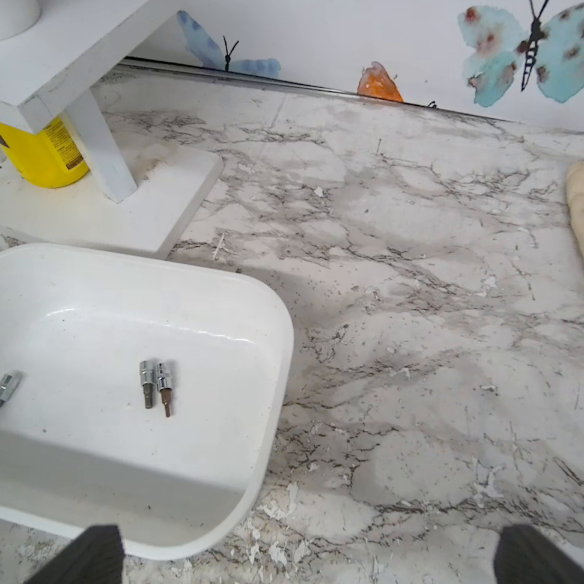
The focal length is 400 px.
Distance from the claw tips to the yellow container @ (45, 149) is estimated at 39 cm.
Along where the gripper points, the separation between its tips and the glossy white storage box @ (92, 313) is 24 cm.
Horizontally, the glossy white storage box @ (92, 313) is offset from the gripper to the left.
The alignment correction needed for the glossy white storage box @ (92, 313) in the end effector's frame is 17 cm to the left and 6 cm down.
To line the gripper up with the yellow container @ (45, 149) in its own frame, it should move 23 cm to the left and 6 cm up.
